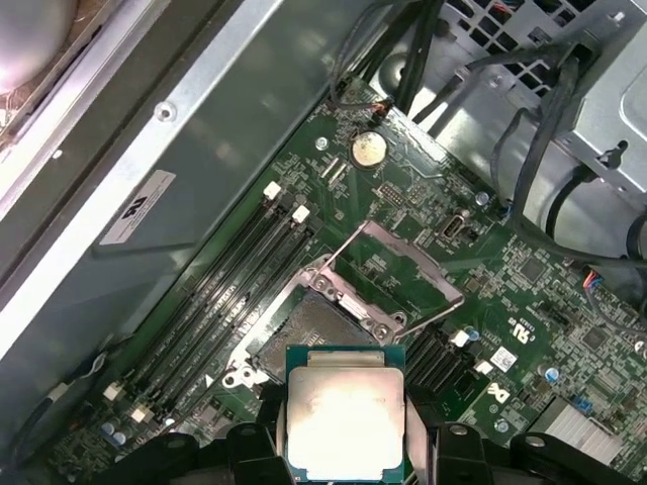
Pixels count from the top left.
[INFO] the round silver coin battery width estimate: 0.021 m
[INFO] the round silver coin battery z distance from camera: 0.234 m
[INFO] 3D dist the round silver coin battery at column 370, row 151 to the silver load plate at column 400, row 272: 0.075 m
[INFO] the silver load plate depth from viewpoint: 0.244 m
